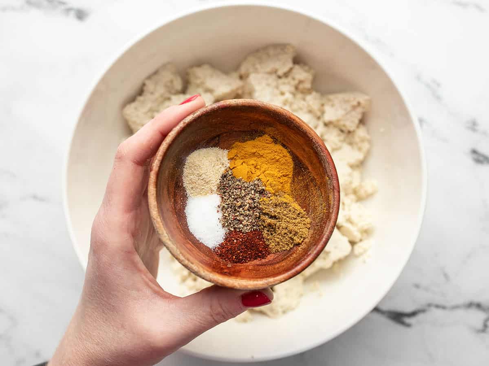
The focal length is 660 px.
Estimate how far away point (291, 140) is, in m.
0.34
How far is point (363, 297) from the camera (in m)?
0.39
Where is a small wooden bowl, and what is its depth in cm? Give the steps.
Location: (223, 136)
Endpoints: (151, 168), (337, 210)
Apparent span = sqrt((337 - 151)^2 + (210 - 168)^2) = 191 px
Physical span: about 9.6 cm
Distance = focal length * physical span / apparent span = 660 * 9.6 / 191 = 33.2 cm
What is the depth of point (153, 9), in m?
0.43
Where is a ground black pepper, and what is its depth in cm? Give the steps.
Location: (240, 202)
Endpoints: (230, 170), (245, 232)
Apparent span = sqrt((245 - 230)^2 + (232 - 170)^2) = 64 px
Physical span: about 3.3 cm
Distance = focal length * physical span / apparent span = 660 * 3.3 / 64 = 34.0 cm
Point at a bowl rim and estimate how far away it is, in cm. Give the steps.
Location: (216, 275)
Endpoints: (147, 186), (338, 208)
Apparent span = sqrt((338 - 147)^2 + (208 - 186)^2) = 192 px
Physical span: about 9.2 cm
Distance = focal length * physical span / apparent span = 660 * 9.2 / 192 = 31.6 cm
